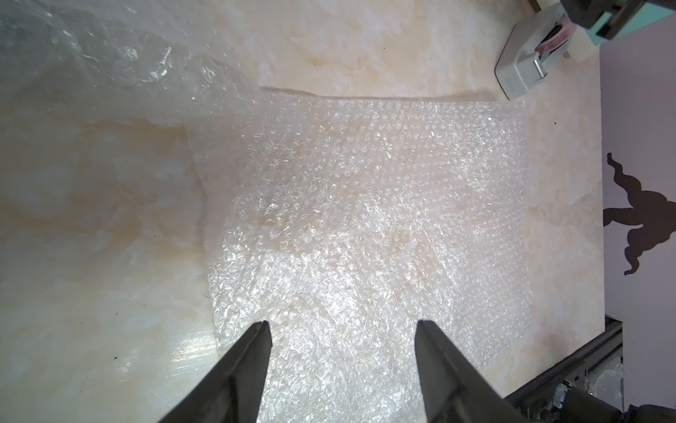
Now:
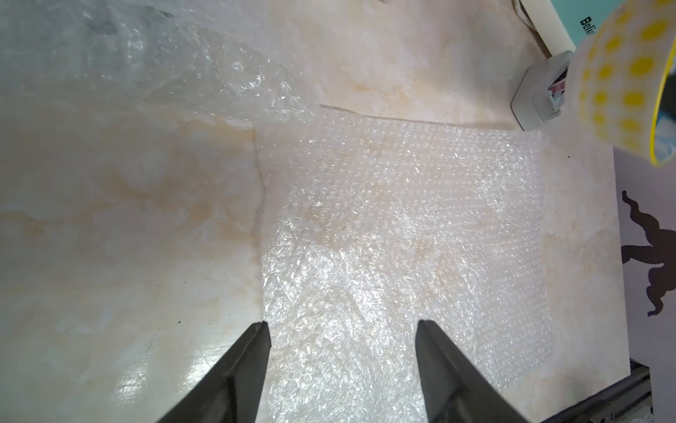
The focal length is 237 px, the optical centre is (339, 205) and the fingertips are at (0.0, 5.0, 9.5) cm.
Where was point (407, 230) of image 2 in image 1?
[379, 222]
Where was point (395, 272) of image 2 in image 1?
[367, 269]
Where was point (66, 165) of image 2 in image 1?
out of view
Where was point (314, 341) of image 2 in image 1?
[278, 354]
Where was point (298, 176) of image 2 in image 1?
[243, 178]
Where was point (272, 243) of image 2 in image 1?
[218, 258]
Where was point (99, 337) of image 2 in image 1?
[14, 389]
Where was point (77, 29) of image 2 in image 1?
out of view
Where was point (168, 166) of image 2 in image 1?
[75, 182]
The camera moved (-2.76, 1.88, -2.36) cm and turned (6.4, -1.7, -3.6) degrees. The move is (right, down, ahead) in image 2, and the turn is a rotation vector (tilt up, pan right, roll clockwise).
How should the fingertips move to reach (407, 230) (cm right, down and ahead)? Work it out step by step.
Same point in image 1: (379, 222)
Lens distortion: small
Without the rotation = (379, 222) rotated by (-6.4, 1.7, 3.6) degrees = (385, 252)
Parallax in x = 385 - 407 = -22 px
Pixels from centre = 385 - 339 = 46 px
Depth = (focal length × move right - pixels from centre × move ahead) / parallax = (237 × (-2.76) - 46 × (-2.36)) / (-22) = (-654.12 - (-108.56)) / (-22) = -545.56 / (-22) = 24.8 cm
Right of the camera ≈ 7.1 cm
Down from the camera ≈ 2.4 cm
From the fingertips = (right, down, depth) - fingertips = (7.1, 2.4, 24.8) - (0.0, 5.0, 9.5) = (7.1, -2.6, 15.3) cm
Between the fingers? no
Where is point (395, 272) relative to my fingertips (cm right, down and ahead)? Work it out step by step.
Same point in image 1: (367, 269)
Lens distortion: small
Without the rotation = (367, 269) rotated by (-6.4, 1.7, 3.6) degrees = (370, 301)
Parallax in y = 301 - 272 = 29 px
Pixels from centre = 301 - 205 = 96 px
Depth = (focal length × move down - pixels from centre × move ahead) / parallax = (237 × 1.88 - 96 × (-2.36)) / 29 = (445.56 - (-226.56)) / 29 = 672.12 / 29 = 23.2 cm
Right of the camera ≈ 5.5 cm
Down from the camera ≈ 6.1 cm
From the fingertips = (right, down, depth) - fingertips = (5.5, 6.1, 23.2) - (0.0, 5.0, 9.5) = (5.5, 1.1, 13.7) cm
Between the fingers? no
